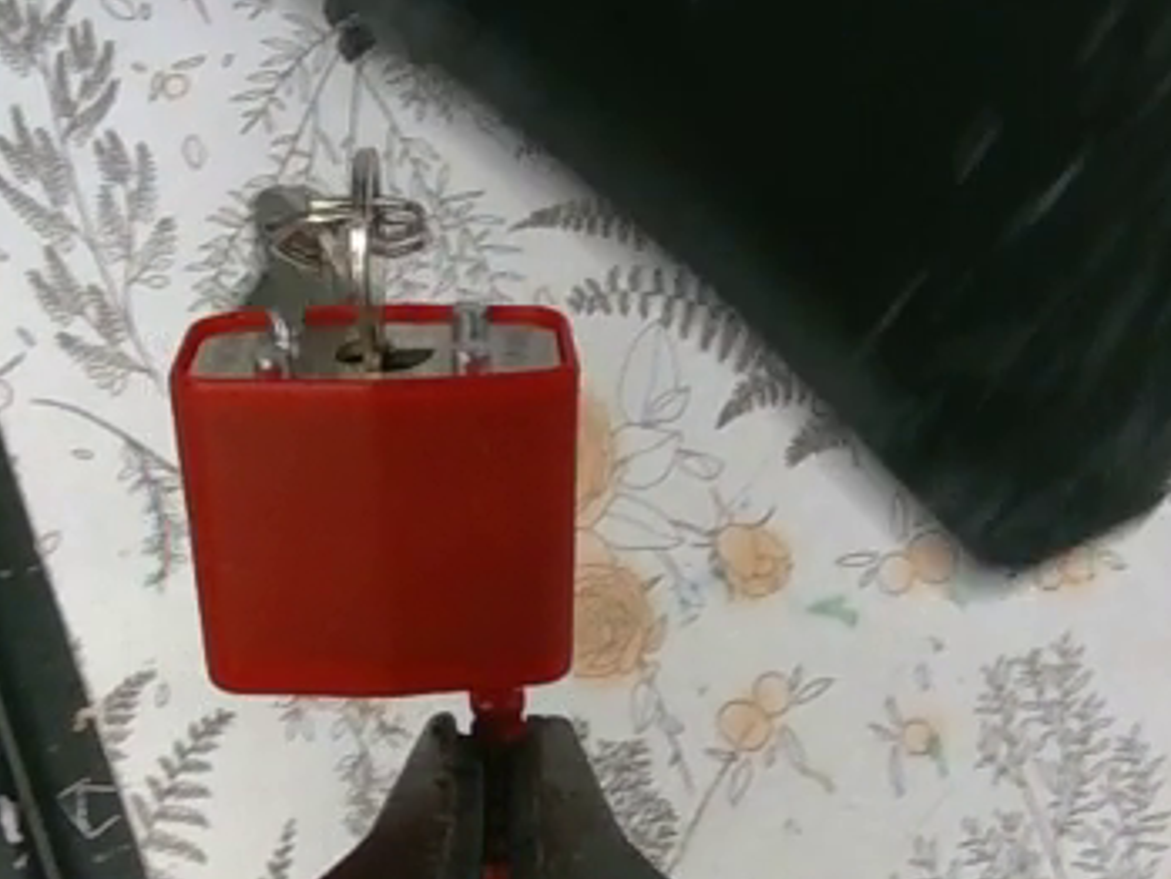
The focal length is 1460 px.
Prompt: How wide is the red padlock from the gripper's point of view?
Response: 3.2 cm

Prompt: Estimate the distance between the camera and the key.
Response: 12.4 cm

